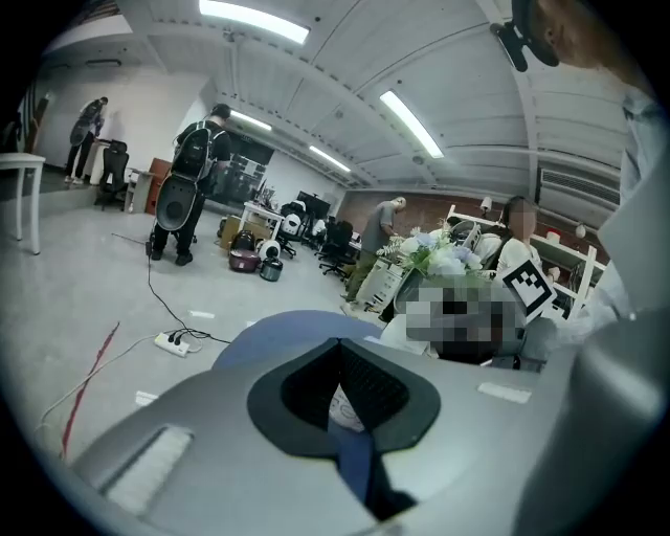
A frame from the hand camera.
- Taking 3 m as the threshold, is point (252, 236) beyond it from the camera?
= No
- What's the distance to the white container at (344, 409) from the camera position? Report lengths in metres. Leave out the unit.
= 0.15
- What distance separates point (341, 316) from the camera? Report lengths in metres. Leave out the unit.
= 0.44
- What depth does the camera see point (451, 266) at? Report lengths in metres. Leave out the unit.
= 0.24
- How far does the camera sit from point (311, 131)? Report lengths in metres. Leave out the unit.
= 3.08
- How far does the camera sit from point (392, 265)? Report lengths in metres. Leave out the unit.
= 2.86
- Tell which is farther away: point (340, 136) or point (214, 300).
= point (340, 136)
